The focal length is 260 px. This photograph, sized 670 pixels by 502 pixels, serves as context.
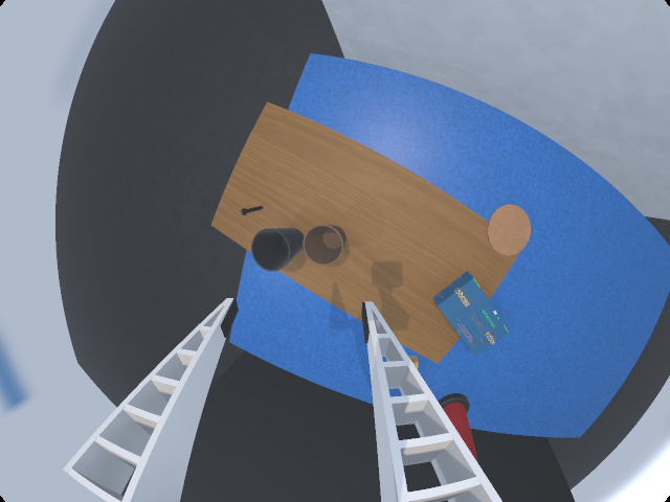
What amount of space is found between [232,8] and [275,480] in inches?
104.17

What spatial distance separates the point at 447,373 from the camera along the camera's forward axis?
52.0 cm

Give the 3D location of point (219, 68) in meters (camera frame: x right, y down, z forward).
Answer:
(-0.826, -1.304, 1.389)

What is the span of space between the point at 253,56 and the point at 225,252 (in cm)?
136.0

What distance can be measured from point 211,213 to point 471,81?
1625 millimetres

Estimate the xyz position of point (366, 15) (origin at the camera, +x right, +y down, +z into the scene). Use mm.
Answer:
(71, -527, 402)

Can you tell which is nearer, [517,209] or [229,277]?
[517,209]

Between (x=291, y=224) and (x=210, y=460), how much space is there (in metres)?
0.57

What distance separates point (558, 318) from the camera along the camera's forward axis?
0.44 meters

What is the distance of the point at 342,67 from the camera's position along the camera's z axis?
442mm

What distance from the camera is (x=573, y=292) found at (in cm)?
41.9

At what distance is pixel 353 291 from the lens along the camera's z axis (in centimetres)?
52.8

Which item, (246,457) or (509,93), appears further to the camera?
(509,93)

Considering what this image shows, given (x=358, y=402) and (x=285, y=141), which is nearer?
(x=285, y=141)

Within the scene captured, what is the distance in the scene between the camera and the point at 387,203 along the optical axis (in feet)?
1.57

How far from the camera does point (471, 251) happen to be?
0.46m

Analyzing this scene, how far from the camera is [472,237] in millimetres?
456
